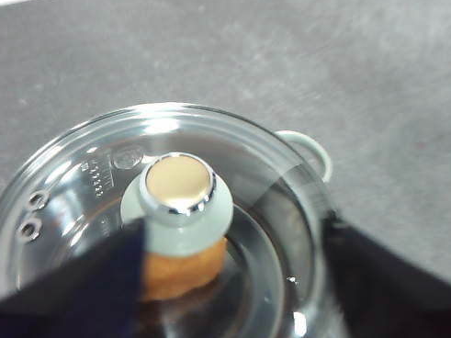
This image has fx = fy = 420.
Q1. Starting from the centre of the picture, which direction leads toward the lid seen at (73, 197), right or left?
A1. left

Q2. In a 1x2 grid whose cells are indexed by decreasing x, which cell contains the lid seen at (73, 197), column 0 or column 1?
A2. column 1

